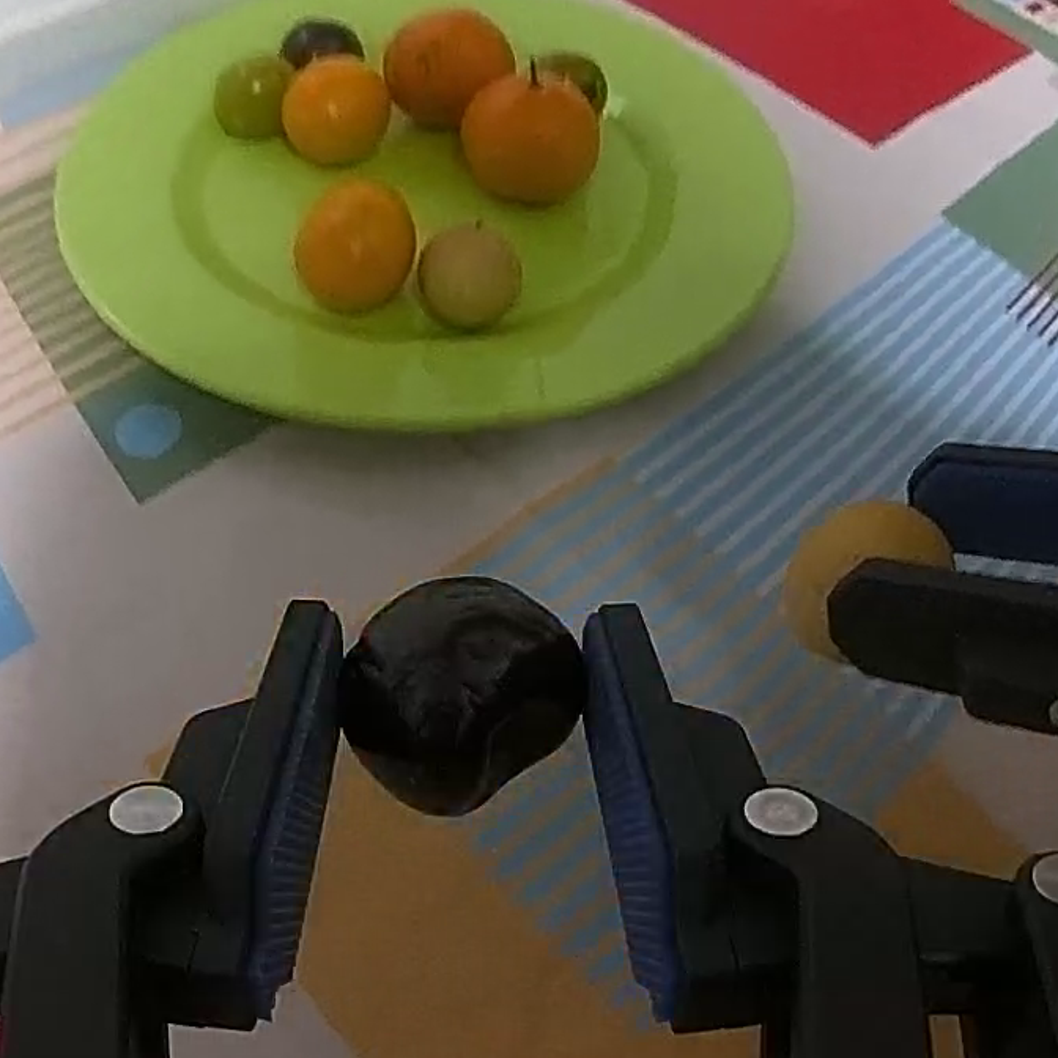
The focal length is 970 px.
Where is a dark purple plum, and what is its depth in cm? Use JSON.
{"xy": [463, 717], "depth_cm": 10.7}
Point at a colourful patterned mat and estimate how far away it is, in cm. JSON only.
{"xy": [787, 10], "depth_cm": 39.7}
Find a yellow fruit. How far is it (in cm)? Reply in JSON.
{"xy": [852, 547], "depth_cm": 13.5}
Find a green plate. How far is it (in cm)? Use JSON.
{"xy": [676, 277], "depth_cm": 25.6}
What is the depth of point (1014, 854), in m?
0.163
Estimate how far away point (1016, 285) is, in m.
0.282
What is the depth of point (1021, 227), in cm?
30.4
